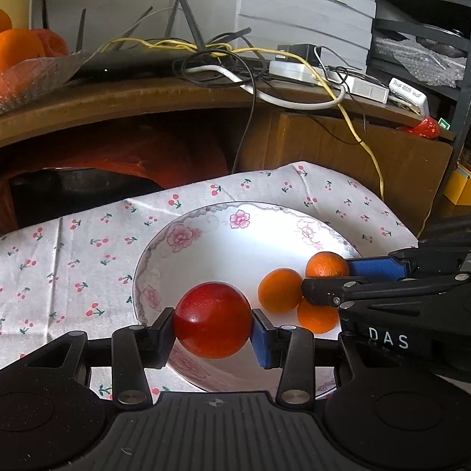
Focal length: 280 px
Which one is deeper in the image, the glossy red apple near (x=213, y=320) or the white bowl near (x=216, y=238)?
the white bowl
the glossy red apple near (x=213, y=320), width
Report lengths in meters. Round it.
around 0.04 meters
